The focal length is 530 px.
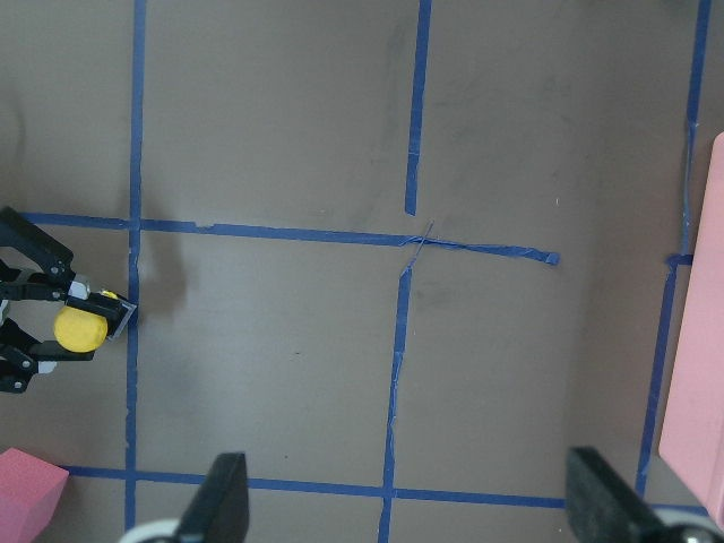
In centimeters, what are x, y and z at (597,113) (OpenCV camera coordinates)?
(20.1, -13.7, 44.9)

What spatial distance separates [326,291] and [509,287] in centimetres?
16.4

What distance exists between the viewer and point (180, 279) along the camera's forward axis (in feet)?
1.549

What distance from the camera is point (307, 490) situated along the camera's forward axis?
49.7 cm

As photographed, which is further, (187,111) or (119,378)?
(119,378)

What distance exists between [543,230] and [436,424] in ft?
0.663

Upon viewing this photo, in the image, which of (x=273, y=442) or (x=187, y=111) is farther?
(x=273, y=442)

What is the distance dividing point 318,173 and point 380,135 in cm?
6.3

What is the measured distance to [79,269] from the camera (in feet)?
1.551

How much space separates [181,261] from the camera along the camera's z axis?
0.470 meters

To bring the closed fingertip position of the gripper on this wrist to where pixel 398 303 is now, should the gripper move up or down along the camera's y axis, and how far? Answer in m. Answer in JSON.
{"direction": "up", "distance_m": 0.030}

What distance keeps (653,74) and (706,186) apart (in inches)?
4.22

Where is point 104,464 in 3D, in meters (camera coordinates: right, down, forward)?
(-0.245, 0.181, 0.496)

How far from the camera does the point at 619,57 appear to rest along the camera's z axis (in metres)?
0.443

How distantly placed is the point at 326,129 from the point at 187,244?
0.525ft

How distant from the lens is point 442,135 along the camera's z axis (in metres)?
0.453

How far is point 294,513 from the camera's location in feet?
1.641

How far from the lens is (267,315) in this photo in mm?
476

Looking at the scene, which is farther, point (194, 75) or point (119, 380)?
point (119, 380)

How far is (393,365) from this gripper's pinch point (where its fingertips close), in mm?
322

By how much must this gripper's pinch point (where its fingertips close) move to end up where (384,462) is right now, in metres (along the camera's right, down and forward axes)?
(0.007, 0.119, 0.332)

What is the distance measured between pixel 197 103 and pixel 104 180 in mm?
107

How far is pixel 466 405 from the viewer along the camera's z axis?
485 mm

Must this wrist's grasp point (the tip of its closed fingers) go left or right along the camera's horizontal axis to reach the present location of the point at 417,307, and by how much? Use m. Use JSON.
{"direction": "right", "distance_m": 0.037}

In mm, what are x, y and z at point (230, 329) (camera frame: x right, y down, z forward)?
(-121, 51, 478)
